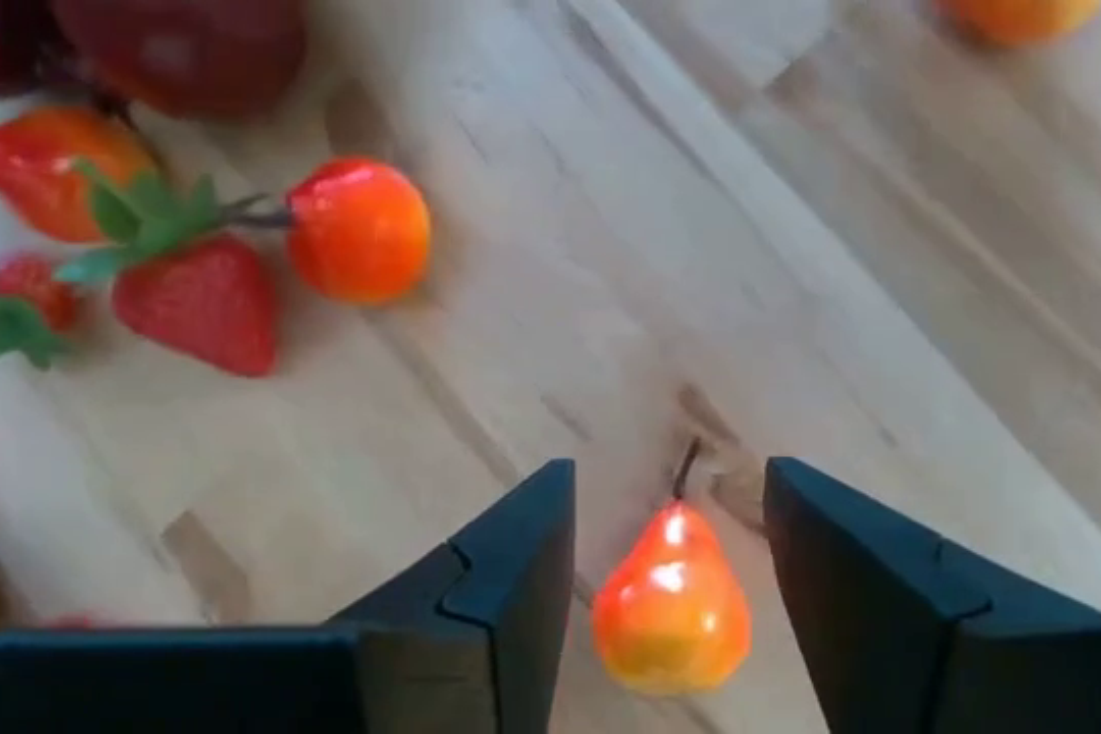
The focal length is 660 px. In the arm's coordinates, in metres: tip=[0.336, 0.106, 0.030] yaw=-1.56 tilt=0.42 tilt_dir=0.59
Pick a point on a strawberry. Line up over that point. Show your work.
Strawberry: pixel (196, 302)
Spot straight below the gripper: (706, 451)
Error right in the picture ≈ -0.106 m
Error up in the picture ≈ 0.033 m
Picture right, in the arm's axes = (cos(yaw), sin(yaw)) = (cos(-1.56), sin(-1.56)) = (0.011, -1.000)
Picture up, in the arm's axes = (-sin(yaw), cos(yaw)) = (1.000, 0.011)
Move = error right × picture right + error up × picture up = -0.106 × (0.011, -1.000) + 0.033 × (1.000, 0.011) = (0.032, 0.106) m
Target = tip + move = (0.336, 0.106) + (0.032, 0.106) = (0.368, 0.212) m
Length of the move = √(0.032² + 0.106²) = 0.111 m
Already lined up (within 0.02 m)? 0.111 ≥ 0.02, so no
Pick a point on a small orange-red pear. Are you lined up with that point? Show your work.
Small orange-red pear: pixel (669, 592)
Spot straight below the gripper: (706, 451)
Error right in the picture ≈ -0.004 m
Error up in the picture ≈ -0.024 m
Picture right, in the arm's axes = (cos(yaw), sin(yaw)) = (cos(-1.56), sin(-1.56)) = (0.011, -1.000)
Picture up, in the arm's axes = (-sin(yaw), cos(yaw)) = (1.000, 0.011)
Move = error right × picture right + error up × picture up = -0.004 × (0.011, -1.000) + (-0.024) × (1.000, 0.011) = (-0.024, 0.004) m
Target = tip + move = (0.336, 0.106) + (-0.024, 0.004) = (0.312, 0.110) m
Length of the move = √((-0.024)² + 0.004²) = 0.024 m
Lined up (within 0.02 m)? 0.024 ≥ 0.02, so no
